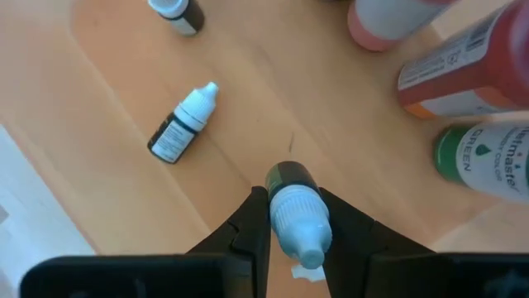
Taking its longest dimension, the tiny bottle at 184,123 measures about 0.049 meters.
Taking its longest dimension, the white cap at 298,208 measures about 0.025 meters.
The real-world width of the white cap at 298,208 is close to 0.016 meters.
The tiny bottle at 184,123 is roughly 0.017 meters across.
